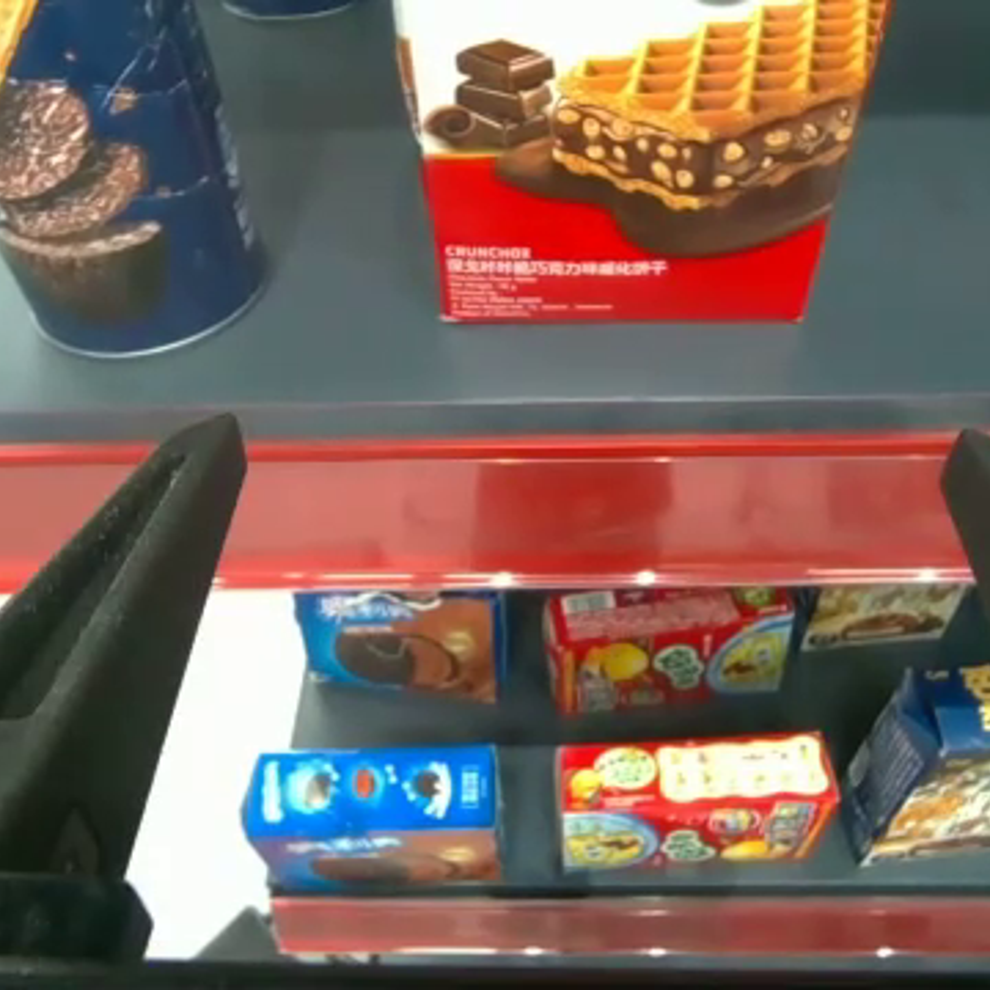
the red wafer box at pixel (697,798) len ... 151 millimeters
